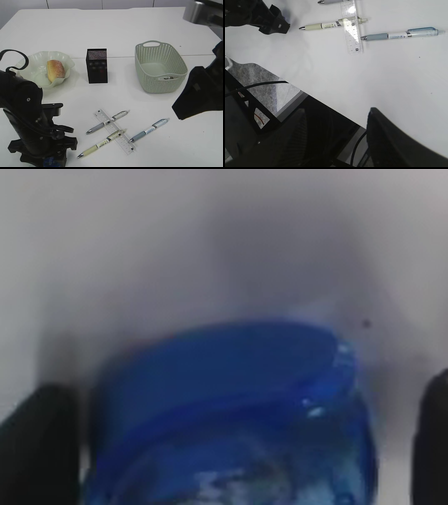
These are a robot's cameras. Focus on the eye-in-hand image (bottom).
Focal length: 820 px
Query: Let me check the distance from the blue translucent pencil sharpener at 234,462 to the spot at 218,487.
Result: 4 mm.
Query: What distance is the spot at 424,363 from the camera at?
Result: 122 mm.
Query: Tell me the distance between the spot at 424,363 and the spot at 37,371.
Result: 56 mm.
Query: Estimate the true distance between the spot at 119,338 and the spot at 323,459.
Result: 33 mm.
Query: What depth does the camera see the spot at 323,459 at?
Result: 105 mm.
